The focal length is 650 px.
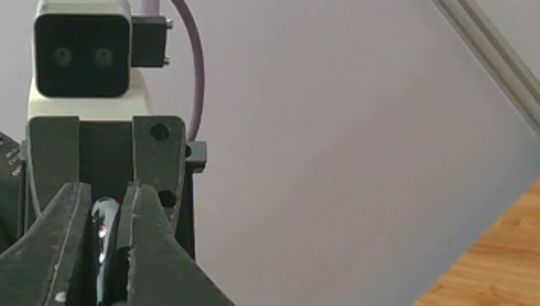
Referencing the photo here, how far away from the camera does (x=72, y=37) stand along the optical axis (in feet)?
0.87

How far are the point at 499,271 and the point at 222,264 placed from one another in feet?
1.02

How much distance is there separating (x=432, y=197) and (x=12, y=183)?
71.0cm

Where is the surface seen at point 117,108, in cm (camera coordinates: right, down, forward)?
(-6.6, -1.9, 27.6)

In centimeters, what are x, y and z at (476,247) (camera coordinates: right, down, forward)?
(24.4, 11.4, 87.7)

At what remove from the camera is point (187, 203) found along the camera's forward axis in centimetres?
25.2

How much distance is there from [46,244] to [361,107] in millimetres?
827

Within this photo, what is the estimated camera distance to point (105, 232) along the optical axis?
0.11 meters

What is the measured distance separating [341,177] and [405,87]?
0.504ft

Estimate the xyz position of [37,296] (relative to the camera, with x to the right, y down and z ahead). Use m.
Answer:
(-0.030, 0.018, 0.080)

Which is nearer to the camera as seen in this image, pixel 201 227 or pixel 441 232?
pixel 201 227

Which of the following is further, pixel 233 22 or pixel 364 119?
pixel 364 119

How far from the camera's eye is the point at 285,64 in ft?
2.86

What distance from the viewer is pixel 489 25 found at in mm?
954

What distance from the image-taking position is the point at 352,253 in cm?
89.4

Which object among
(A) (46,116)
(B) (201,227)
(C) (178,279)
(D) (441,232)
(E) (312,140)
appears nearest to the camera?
(C) (178,279)

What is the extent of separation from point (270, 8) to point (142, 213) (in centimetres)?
77.7

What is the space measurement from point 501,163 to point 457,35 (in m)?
0.18

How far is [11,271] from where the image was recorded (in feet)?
0.29

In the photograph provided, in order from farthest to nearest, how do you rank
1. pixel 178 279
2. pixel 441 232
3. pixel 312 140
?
pixel 441 232
pixel 312 140
pixel 178 279

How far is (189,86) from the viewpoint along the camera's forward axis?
0.83m

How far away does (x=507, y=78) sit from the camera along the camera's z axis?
968 millimetres

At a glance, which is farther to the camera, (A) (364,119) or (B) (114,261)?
(A) (364,119)
